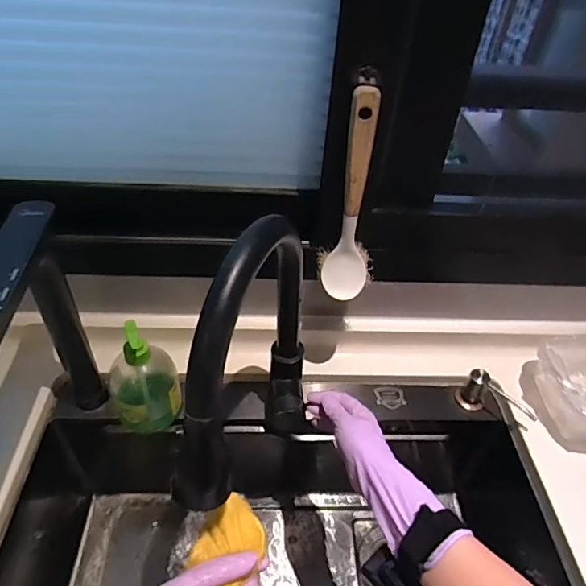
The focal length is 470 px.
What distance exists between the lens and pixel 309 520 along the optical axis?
0.779 metres

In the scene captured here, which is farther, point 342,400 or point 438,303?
point 438,303

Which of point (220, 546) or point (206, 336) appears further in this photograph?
point (220, 546)

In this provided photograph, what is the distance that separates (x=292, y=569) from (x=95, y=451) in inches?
14.37

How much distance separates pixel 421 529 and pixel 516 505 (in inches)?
19.30

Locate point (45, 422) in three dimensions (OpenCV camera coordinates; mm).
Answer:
(-329, 172, 630)

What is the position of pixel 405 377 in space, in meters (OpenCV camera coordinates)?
(0.174, 0.130, 0.733)

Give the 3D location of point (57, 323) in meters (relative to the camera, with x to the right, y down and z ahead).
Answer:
(-0.279, 0.037, 0.561)

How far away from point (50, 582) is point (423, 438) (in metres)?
0.558

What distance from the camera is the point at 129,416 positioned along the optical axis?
24.42 inches

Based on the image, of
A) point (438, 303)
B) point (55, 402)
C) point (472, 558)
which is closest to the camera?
point (472, 558)

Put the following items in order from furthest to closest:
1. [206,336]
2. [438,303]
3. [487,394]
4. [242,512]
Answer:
[438,303] → [487,394] → [242,512] → [206,336]

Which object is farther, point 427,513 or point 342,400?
point 342,400

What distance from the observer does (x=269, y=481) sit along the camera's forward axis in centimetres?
79.7

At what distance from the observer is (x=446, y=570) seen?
0.384m

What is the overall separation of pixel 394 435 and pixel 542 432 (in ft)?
0.662

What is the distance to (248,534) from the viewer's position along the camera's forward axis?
432 millimetres

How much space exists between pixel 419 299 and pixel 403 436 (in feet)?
0.841

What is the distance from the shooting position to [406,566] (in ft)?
1.374

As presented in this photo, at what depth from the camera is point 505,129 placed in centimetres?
241.1

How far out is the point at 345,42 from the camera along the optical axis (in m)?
0.479

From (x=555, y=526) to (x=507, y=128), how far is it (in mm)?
2263

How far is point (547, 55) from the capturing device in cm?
200.1
